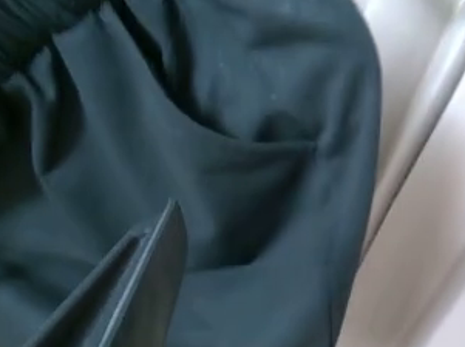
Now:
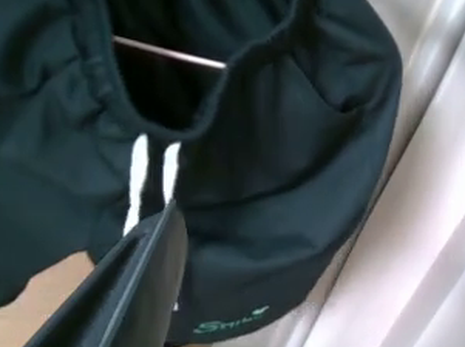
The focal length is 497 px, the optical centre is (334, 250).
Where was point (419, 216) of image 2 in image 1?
[448, 204]
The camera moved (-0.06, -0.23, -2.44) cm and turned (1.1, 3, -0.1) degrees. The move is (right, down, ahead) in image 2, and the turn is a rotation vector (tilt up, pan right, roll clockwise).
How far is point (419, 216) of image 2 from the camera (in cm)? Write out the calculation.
Same point in image 1: (448, 204)
Lens distortion: small
Without the rotation = (448, 204) rotated by (-1.1, -3, 0.1) degrees = (421, 214)
Disparity in x = 421 - 419 = 2 px, too small to triangulate
Estimated depth ≈ 85.3 cm
